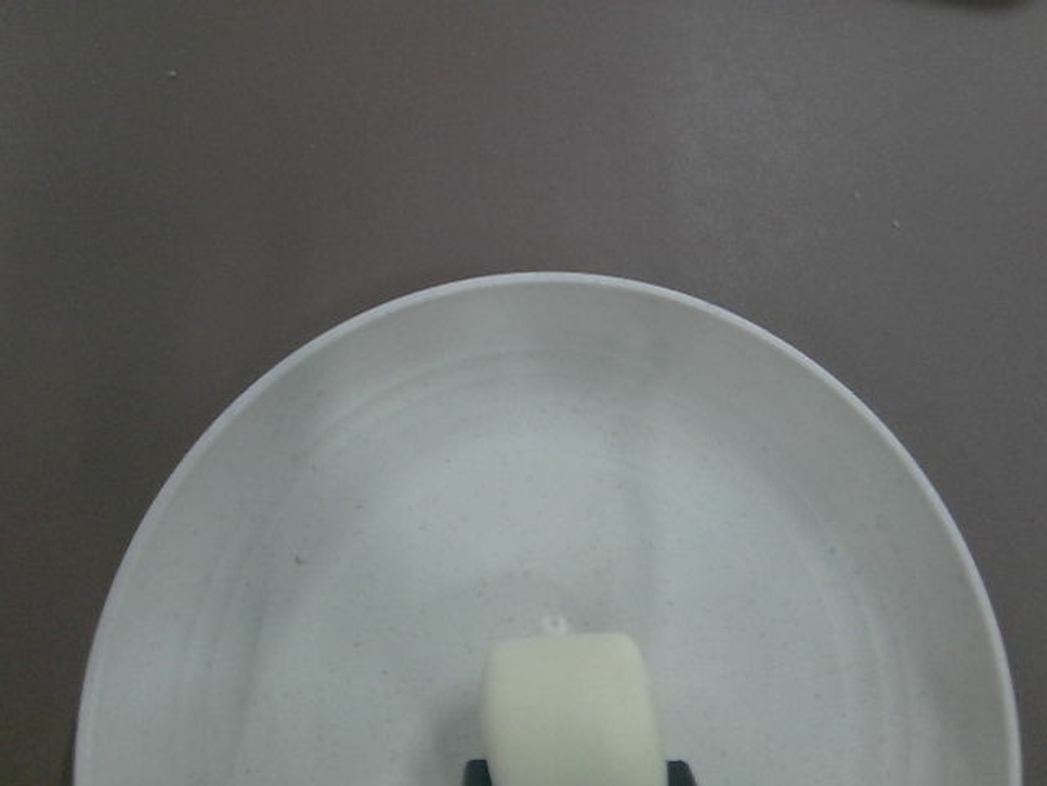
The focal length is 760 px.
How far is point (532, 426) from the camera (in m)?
0.195
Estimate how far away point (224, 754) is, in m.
0.165
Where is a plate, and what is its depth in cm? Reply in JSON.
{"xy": [499, 457], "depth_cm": 19.2}
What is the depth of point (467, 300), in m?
0.182
